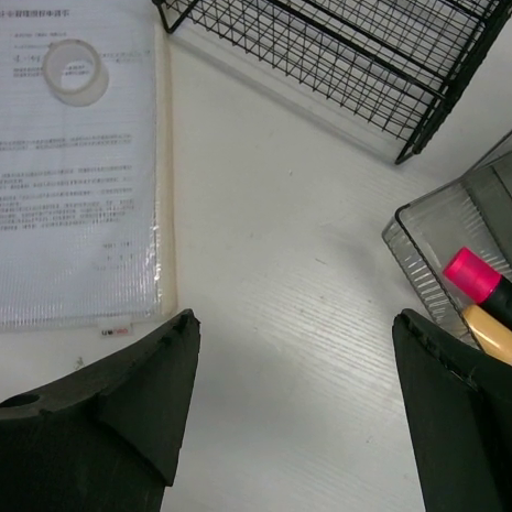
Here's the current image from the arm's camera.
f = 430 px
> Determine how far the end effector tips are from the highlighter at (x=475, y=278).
18.5 cm.
